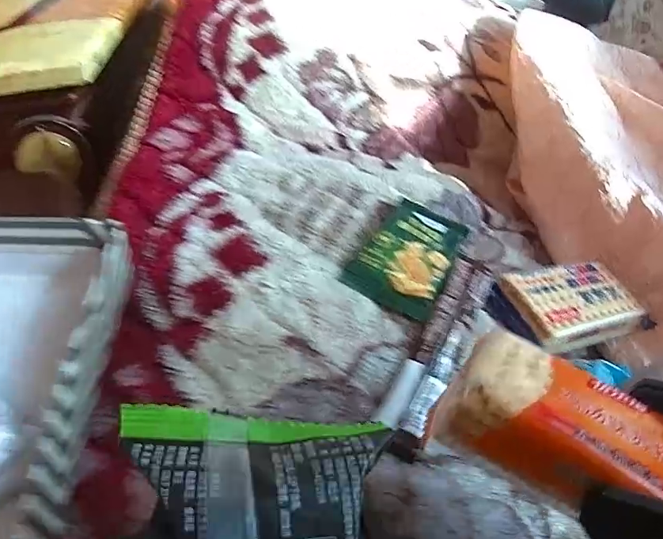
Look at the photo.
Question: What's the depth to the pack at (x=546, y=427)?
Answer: 11.8 centimeters

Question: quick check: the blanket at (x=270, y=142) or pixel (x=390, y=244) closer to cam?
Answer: pixel (x=390, y=244)

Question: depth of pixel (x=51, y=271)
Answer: 21.4 centimeters

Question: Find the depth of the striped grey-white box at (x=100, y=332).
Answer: 17.9 centimeters

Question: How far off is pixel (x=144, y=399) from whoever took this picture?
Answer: 19.9 centimeters

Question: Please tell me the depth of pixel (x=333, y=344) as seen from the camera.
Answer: 23.8 centimeters

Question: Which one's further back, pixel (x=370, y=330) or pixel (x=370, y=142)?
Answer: pixel (x=370, y=142)

